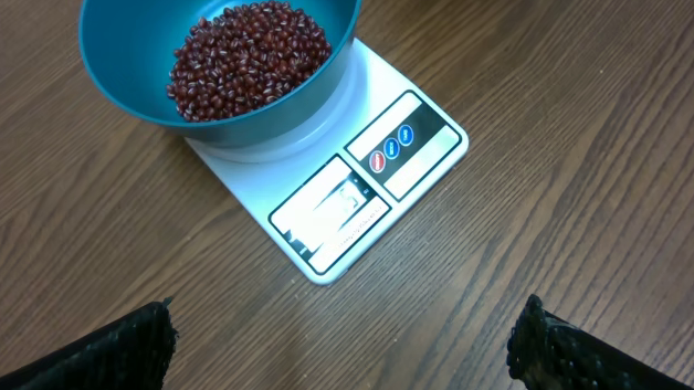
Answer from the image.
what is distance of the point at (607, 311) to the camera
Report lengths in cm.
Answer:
22.8
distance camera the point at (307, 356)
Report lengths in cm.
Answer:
23.8
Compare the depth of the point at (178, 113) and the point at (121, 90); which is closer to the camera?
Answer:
point at (121, 90)
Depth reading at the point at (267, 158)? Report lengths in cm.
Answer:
25.2
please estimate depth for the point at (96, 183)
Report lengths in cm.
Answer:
29.4
